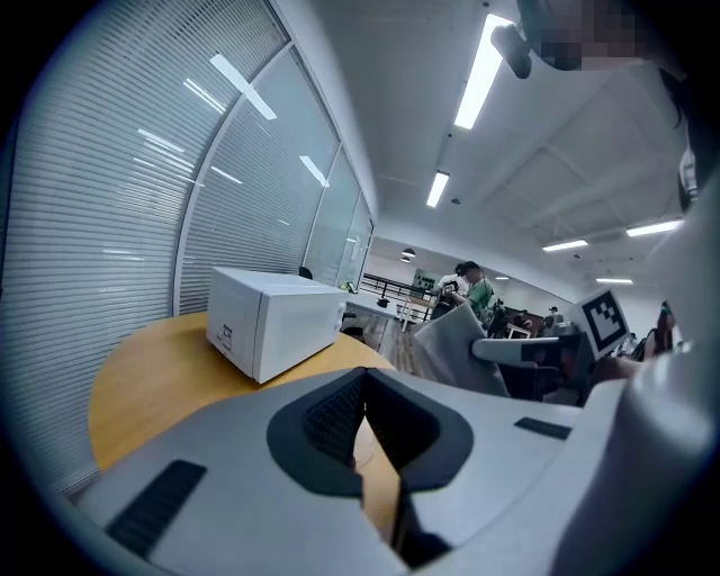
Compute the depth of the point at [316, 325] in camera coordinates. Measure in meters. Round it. Around 0.6 m.
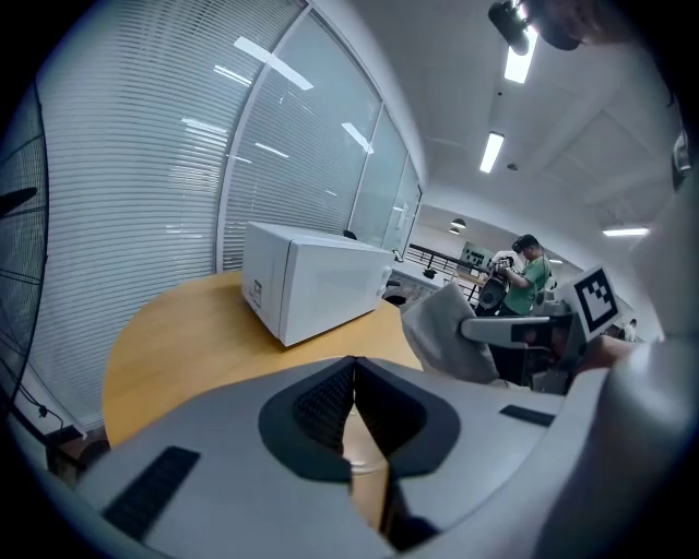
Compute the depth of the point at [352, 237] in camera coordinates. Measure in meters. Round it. Around 1.4 m.
